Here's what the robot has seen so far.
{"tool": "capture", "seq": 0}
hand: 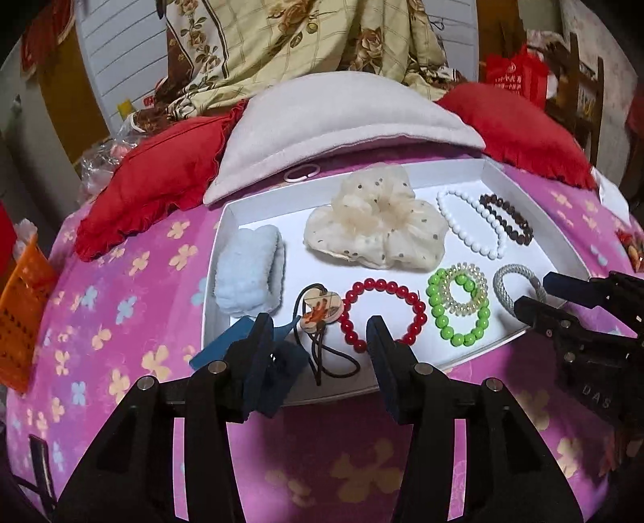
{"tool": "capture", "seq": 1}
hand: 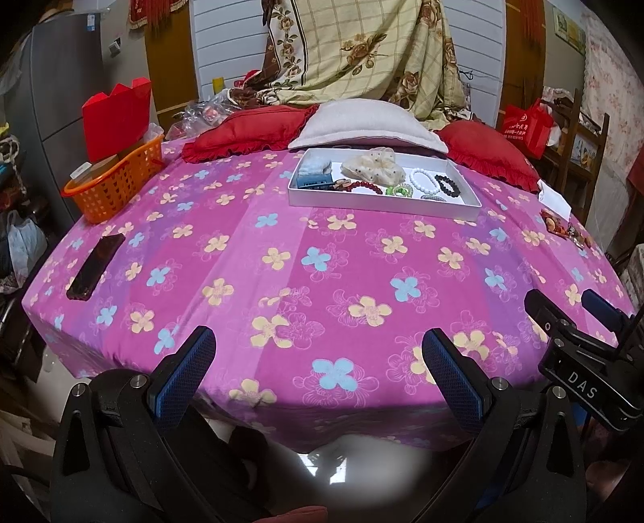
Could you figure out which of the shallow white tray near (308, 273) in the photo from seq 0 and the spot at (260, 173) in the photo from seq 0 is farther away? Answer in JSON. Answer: {"value": "spot at (260, 173) in the photo from seq 0"}
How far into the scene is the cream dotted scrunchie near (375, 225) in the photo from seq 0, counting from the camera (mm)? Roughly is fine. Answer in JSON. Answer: {"value_mm": 204}
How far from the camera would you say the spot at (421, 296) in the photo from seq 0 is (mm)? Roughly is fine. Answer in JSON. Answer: {"value_mm": 184}
